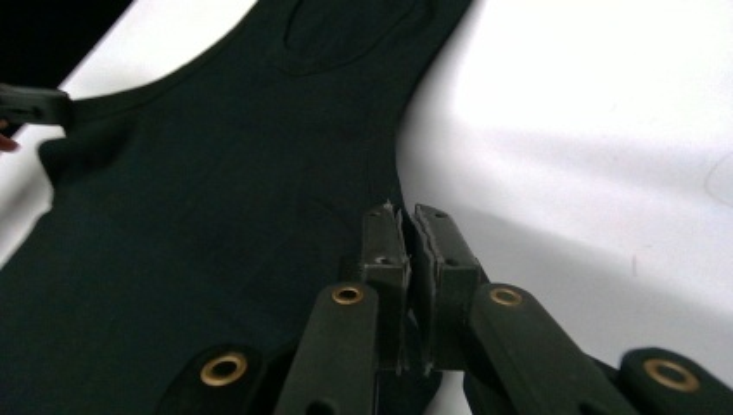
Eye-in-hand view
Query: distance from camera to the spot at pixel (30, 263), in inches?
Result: 11.4 in.
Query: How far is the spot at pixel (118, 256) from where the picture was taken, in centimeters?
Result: 24.3 cm.
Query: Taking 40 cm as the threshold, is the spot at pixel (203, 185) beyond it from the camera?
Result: No.
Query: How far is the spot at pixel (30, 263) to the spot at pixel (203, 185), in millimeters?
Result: 174 mm.
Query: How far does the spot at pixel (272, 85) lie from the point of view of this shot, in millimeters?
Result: 259 mm.
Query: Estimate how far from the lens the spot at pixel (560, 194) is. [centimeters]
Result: 13.9 cm.
